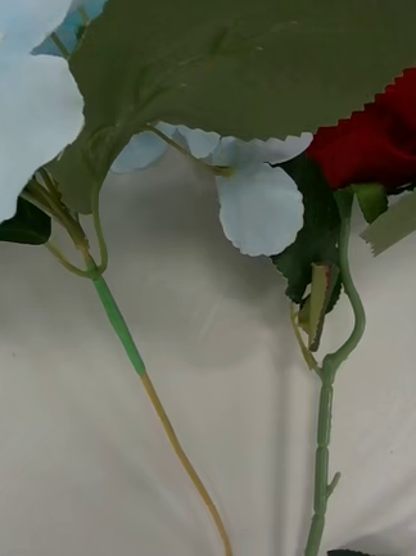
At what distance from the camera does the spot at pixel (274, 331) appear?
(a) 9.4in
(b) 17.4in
a
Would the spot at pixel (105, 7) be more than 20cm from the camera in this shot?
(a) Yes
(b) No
b
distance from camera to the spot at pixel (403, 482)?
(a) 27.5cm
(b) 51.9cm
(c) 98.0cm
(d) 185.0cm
a
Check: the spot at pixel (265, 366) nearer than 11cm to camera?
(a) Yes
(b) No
b
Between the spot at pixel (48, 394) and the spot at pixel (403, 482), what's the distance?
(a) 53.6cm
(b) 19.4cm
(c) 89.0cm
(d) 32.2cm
b
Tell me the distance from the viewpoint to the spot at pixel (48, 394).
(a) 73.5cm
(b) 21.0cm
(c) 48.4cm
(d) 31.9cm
b
